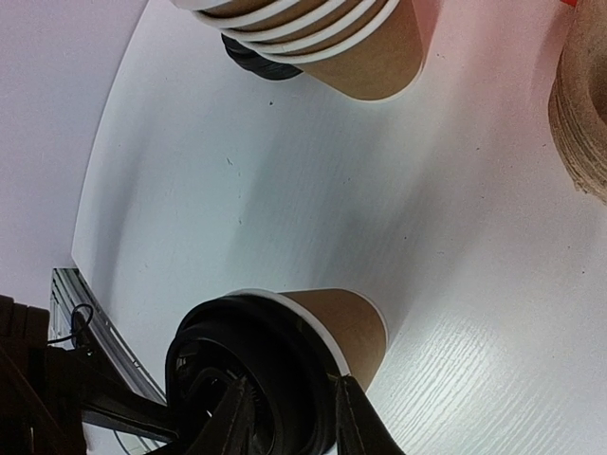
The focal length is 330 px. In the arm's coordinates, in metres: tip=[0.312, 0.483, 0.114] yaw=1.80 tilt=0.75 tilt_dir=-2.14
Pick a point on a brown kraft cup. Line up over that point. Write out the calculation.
Brown kraft cup: pixel (353, 327)
Spot straight below the gripper: (326, 372)
Offset right in the picture ≈ -0.011 m (measured in the arm's xy plane; from this camera angle, the point appears right of the landing spot)
Offset up in the picture ≈ 0.005 m
Picture right, in the arm's axes = (cos(yaw), sin(yaw)) = (cos(1.80), sin(1.80)) = (-0.227, 0.974)
Picture up, in the arm's axes = (-sin(yaw), cos(yaw)) = (-0.974, -0.227)
Move = offset right * picture right + offset up * picture up = -0.011 * (-0.227, 0.974) + 0.005 * (-0.974, -0.227) = (-0.002, -0.012) m
New position = tip + move = (0.312, 0.483) + (-0.002, -0.012) = (0.310, 0.471) m
Length of the move = sqrt((-0.002)^2 + (-0.012)^2) = 0.012 m
Lined up before the move (within 0.02 m)? 0.012 < 0.02, so yes
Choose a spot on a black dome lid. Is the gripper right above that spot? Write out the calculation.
Black dome lid: pixel (251, 364)
Spot straight below the gripper: (326, 372)
Offset right in the picture ≈ -0.023 m
Offset up in the picture ≈ 0.004 m
Picture right, in the arm's axes = (cos(yaw), sin(yaw)) = (cos(1.80), sin(1.80)) = (-0.227, 0.974)
Picture up, in the arm's axes = (-sin(yaw), cos(yaw)) = (-0.974, -0.227)
Move = offset right * picture right + offset up * picture up = -0.023 * (-0.227, 0.974) + 0.004 * (-0.974, -0.227) = (0.001, -0.023) m
New position = tip + move = (0.312, 0.483) + (0.001, -0.023) = (0.313, 0.460) m
Length of the move = sqrt(0.001^2 + (-0.023)^2) = 0.023 m
Lined up (within 0.02 m)? 0.023 >= 0.02, so no
